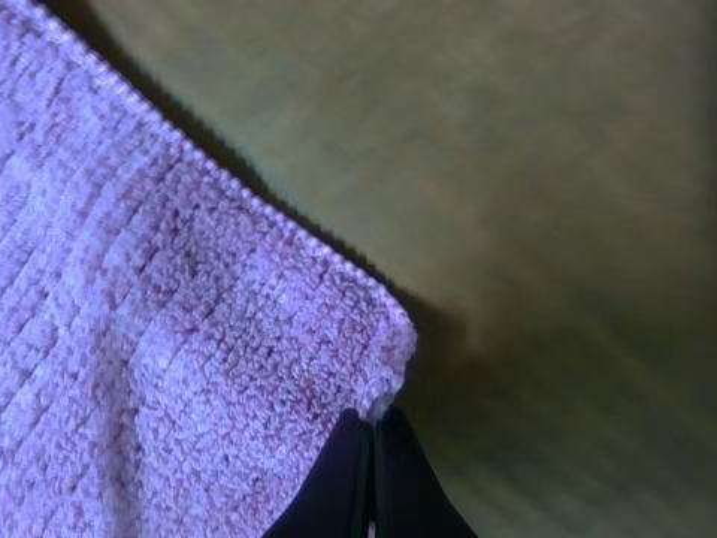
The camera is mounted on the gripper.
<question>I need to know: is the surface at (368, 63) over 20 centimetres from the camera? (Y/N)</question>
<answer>N</answer>
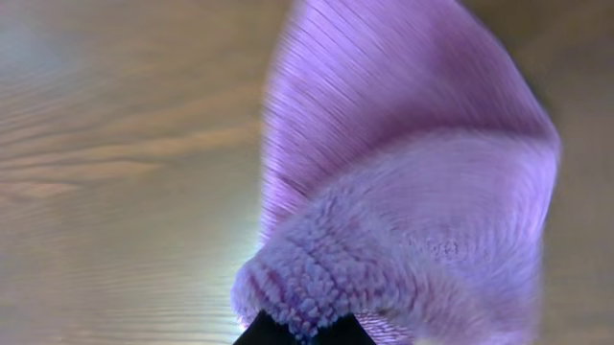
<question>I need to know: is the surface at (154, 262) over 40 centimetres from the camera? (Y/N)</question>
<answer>N</answer>
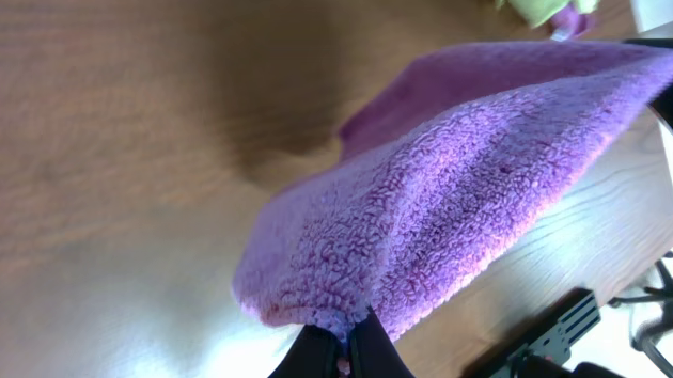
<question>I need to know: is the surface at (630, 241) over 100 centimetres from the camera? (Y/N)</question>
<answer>N</answer>
